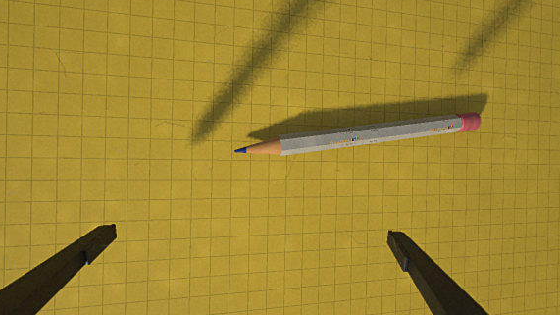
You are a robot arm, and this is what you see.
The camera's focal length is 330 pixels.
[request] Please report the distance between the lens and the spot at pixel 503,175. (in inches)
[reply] 7.0
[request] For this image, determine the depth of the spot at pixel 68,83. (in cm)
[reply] 12.6
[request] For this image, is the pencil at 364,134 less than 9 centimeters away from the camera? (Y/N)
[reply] N.
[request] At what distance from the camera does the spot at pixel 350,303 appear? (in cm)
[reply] 15.7
